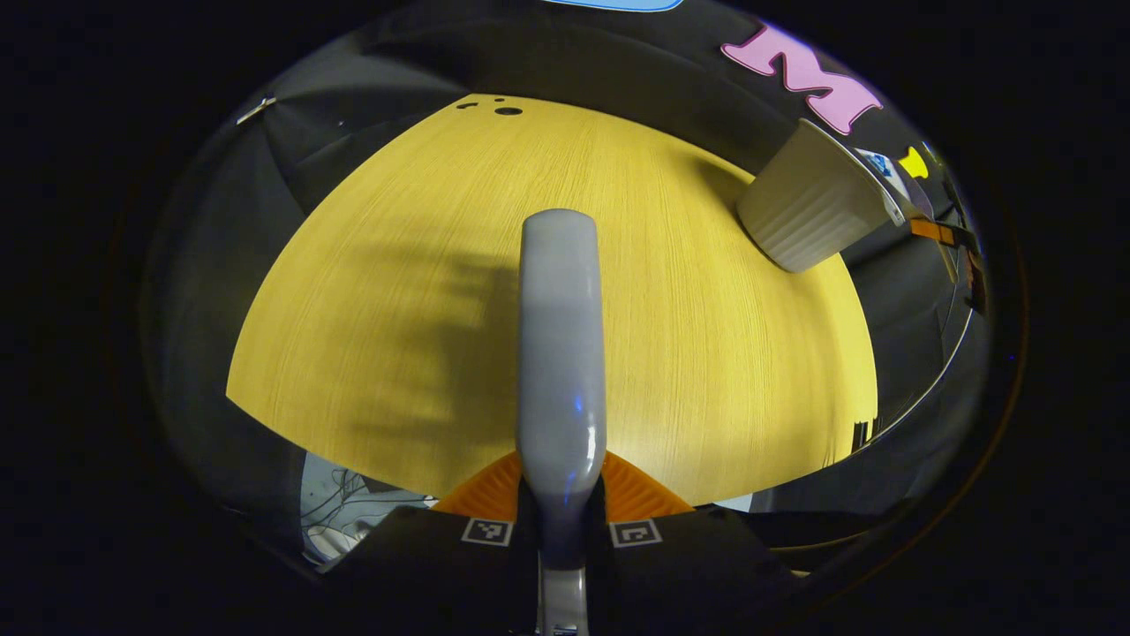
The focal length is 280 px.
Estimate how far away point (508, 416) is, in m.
0.208
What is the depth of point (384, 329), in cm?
21.1
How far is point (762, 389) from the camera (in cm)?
26.0
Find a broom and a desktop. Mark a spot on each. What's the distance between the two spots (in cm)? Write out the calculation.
Broom: pixel (561, 345), depth ≈ 10.8 cm
Desktop: pixel (424, 266), depth ≈ 23.8 cm
Offset in the image plane ≈ 14.8 cm
Depth offset = 23.8 - 10.8 = 13.0 cm
Total distance = sqrt(offset in the image plane^2 + depth offset^2) = sqrt(14.8^2 + 13.0^2) = 19.7 cm
